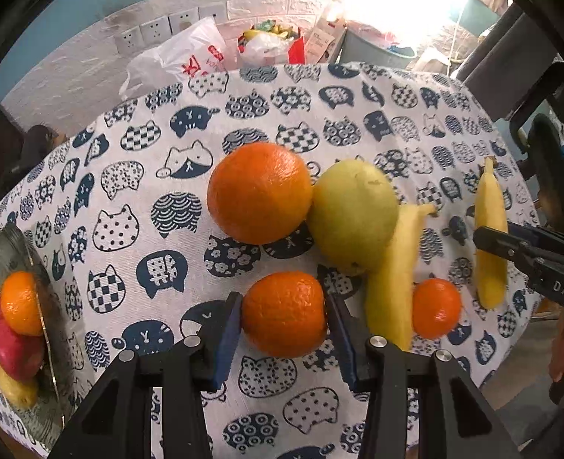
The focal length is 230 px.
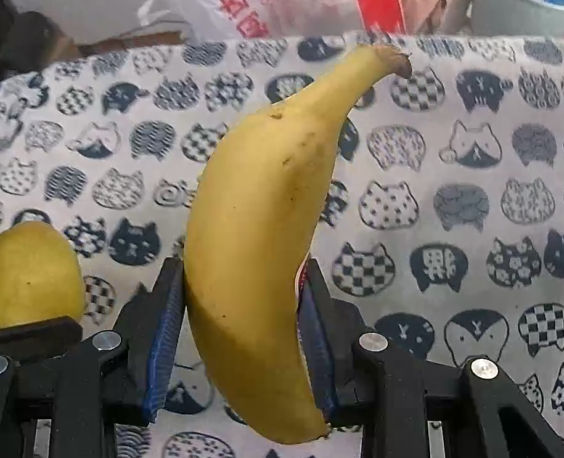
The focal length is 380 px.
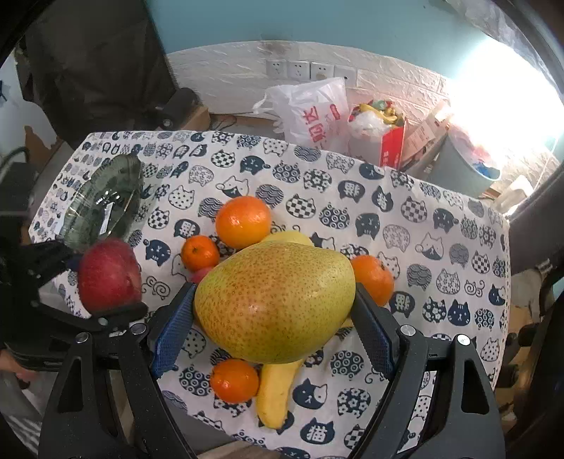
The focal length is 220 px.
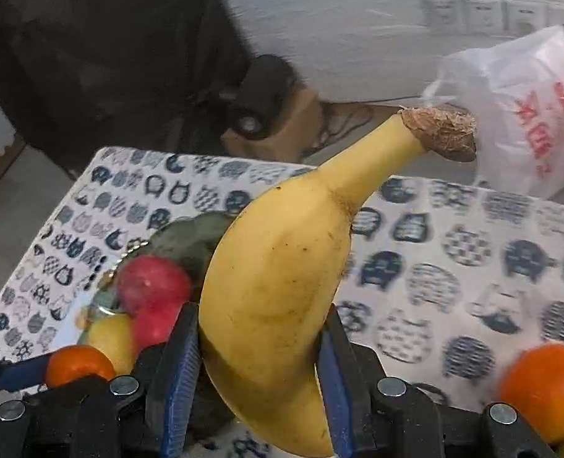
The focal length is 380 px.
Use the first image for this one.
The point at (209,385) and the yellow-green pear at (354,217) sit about 112 mm from each other.
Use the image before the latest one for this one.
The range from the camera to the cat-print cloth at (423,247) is 254 mm.
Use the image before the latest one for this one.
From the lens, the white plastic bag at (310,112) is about 630 mm away.
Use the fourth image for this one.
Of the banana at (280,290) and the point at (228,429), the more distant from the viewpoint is the point at (228,429).
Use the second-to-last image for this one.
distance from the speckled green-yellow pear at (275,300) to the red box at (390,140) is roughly 637 mm
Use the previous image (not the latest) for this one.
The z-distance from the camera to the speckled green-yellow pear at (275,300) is 78 mm.
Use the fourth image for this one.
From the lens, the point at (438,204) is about 311 mm away.
